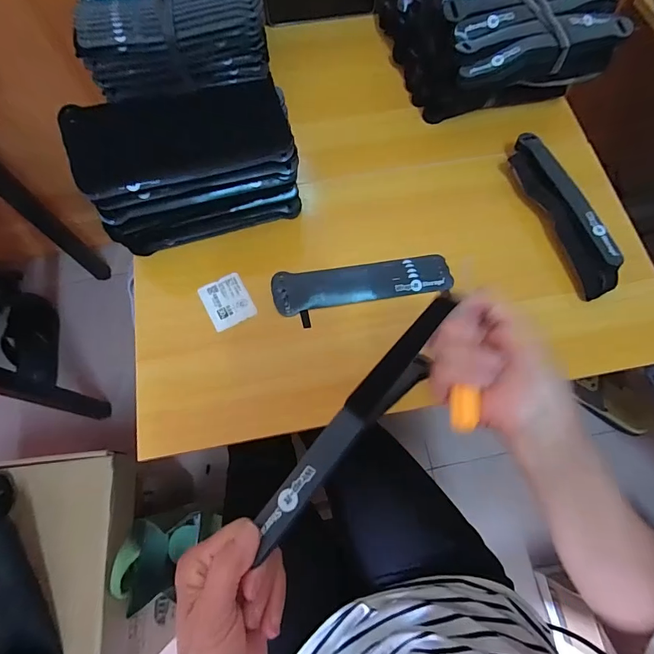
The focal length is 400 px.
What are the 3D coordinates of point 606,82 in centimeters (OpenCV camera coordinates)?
(74.8, -65.3, 106.8)

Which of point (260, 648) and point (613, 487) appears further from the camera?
point (613, 487)

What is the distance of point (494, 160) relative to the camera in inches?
20.26

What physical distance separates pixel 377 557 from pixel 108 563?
0.326 metres

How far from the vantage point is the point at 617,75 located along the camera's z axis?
103.8cm

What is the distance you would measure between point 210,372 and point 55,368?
2.444 ft

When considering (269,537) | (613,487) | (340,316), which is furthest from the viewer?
(340,316)

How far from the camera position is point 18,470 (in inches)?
20.53

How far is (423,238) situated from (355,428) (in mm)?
312

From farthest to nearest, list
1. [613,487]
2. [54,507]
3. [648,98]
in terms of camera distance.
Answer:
1. [648,98]
2. [54,507]
3. [613,487]

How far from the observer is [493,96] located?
1.699 ft

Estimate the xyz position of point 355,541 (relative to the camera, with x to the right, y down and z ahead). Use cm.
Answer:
(3.5, 26.4, 49.1)

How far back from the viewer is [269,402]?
1.377 ft

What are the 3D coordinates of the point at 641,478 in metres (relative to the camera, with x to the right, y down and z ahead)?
(0.704, 0.339, 0.895)

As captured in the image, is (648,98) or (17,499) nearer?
(17,499)

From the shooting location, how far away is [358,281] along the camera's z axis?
0.457m

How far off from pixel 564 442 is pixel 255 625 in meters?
0.219

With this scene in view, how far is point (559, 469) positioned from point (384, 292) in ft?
0.806

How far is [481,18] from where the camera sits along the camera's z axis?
451mm

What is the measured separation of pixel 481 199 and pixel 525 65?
0.154 m

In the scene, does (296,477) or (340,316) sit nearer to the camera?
(296,477)

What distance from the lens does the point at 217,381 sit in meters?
0.426

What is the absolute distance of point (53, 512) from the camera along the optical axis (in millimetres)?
505
